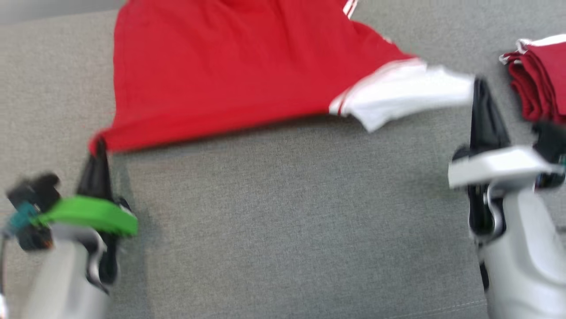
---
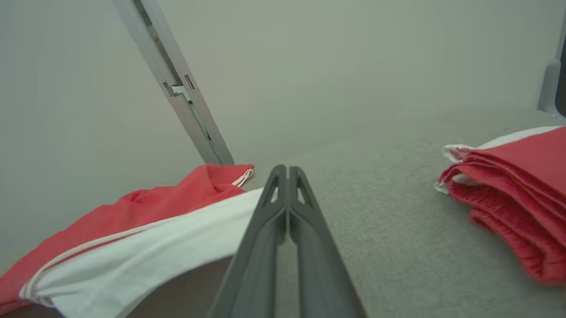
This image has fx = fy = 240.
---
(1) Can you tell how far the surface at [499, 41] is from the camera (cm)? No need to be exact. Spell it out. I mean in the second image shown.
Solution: fifty-eight centimetres
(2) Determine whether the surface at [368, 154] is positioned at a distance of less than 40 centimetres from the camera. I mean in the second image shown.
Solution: yes
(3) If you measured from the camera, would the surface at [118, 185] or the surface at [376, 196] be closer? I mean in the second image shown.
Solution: the surface at [376, 196]
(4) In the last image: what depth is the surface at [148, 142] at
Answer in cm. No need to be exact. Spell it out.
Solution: sixty-two centimetres
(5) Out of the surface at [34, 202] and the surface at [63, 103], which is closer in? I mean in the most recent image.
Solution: the surface at [63, 103]
